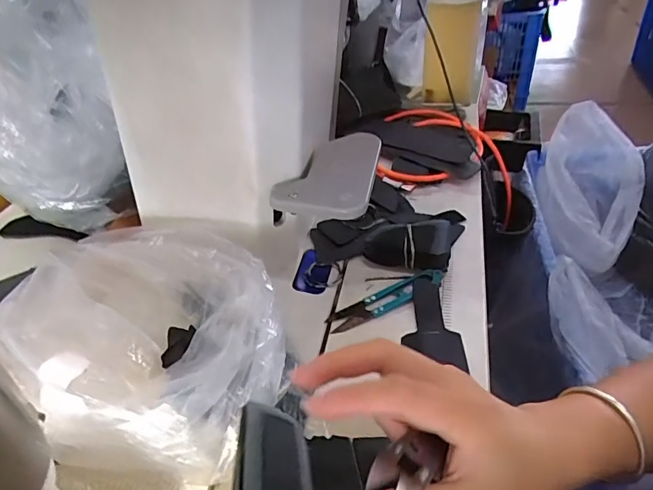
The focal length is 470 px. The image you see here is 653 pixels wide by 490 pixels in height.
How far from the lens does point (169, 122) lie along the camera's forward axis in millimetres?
319

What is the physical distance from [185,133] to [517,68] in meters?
1.499

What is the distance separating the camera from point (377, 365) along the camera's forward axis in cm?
23.5

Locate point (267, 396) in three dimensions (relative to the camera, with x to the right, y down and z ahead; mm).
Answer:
(-35, 90, 276)

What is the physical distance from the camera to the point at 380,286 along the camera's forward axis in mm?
389

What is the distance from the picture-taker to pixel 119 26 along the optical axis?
0.934 ft

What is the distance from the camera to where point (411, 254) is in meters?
0.382

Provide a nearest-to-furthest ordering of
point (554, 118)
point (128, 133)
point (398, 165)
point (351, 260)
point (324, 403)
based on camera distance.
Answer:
point (324, 403), point (128, 133), point (351, 260), point (398, 165), point (554, 118)

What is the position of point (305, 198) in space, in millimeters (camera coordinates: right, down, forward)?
(-15, -33, 329)

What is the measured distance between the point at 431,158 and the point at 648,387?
0.959 ft

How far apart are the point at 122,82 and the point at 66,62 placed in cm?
6.4

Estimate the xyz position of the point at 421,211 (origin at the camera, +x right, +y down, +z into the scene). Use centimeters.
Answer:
(9.6, -3.4, 46.8)

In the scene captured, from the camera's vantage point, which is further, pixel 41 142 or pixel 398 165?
pixel 398 165

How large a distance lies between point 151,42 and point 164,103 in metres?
0.039

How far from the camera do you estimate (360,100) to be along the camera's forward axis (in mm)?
586

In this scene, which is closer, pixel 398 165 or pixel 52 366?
pixel 52 366

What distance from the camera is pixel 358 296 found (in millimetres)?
388

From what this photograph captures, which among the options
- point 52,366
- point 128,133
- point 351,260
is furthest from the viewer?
point 351,260

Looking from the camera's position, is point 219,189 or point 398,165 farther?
point 398,165

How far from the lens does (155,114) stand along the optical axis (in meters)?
0.317

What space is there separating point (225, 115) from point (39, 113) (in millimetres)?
146

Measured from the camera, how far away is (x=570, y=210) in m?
0.642

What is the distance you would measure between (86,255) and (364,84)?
0.394 meters
